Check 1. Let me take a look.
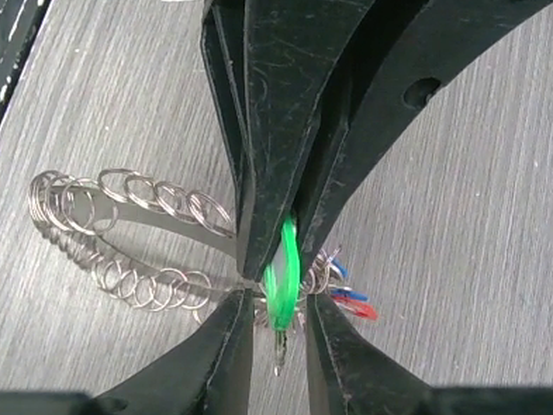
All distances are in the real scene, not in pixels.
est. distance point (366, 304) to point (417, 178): 0.094 meters
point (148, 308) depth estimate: 0.321 meters
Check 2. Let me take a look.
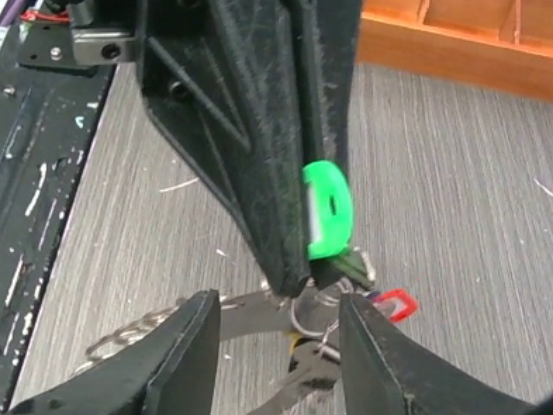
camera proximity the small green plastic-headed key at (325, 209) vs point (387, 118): the small green plastic-headed key at (325, 209)
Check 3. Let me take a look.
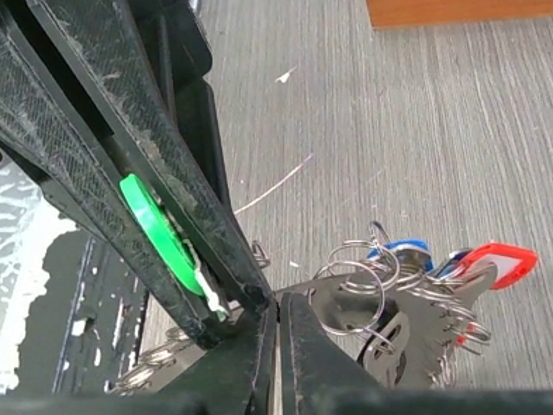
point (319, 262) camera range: 0.392 meters
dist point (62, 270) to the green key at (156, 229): 0.404 meters
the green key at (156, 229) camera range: 0.090 meters
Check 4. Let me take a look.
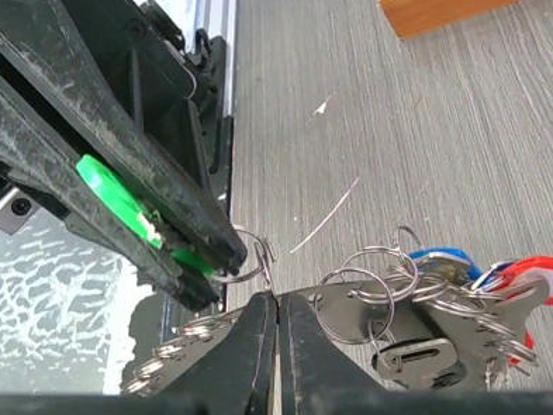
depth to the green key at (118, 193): 0.104 meters
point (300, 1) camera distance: 0.611 meters
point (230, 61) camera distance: 0.628 meters
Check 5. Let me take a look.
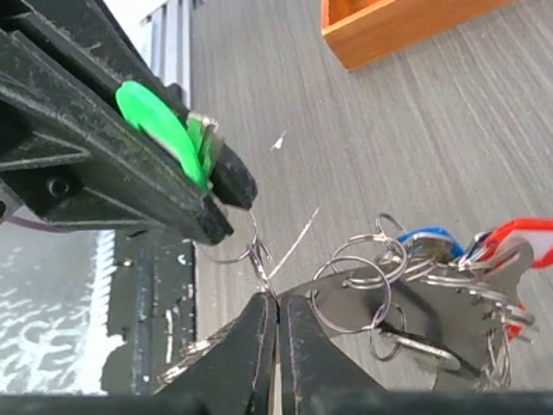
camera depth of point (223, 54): 0.650 meters
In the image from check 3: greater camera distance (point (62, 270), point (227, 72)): point (227, 72)
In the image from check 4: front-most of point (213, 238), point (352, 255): point (213, 238)
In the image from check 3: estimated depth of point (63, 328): 0.427 meters
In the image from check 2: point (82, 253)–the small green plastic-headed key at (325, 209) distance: 0.308 meters
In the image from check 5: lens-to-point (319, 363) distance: 0.093 meters
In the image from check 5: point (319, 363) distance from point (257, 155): 0.433 meters
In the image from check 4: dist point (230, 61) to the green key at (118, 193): 0.549 meters
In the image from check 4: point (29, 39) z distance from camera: 0.118 meters
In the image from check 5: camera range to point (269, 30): 0.618 meters
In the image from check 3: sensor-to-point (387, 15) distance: 0.482 meters
